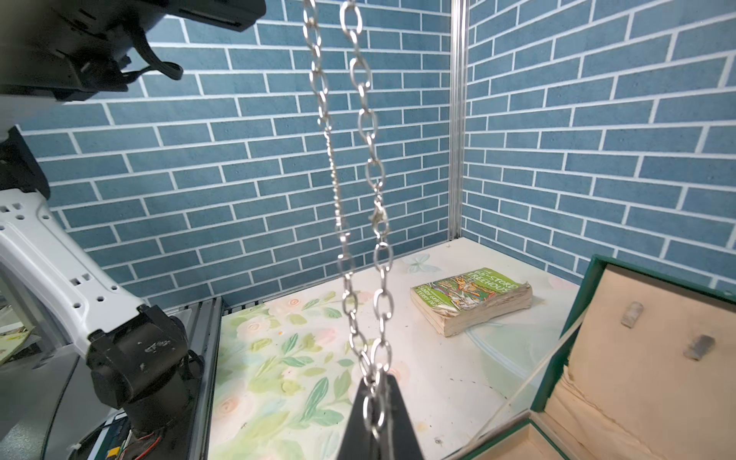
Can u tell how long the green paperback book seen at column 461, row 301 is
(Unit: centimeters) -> 21.5 cm.
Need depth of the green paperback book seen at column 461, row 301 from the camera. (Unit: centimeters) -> 49.5 cm.
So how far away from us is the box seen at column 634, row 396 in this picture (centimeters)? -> 22.2 cm.
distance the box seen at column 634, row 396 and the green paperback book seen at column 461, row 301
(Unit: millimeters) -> 279 mm.
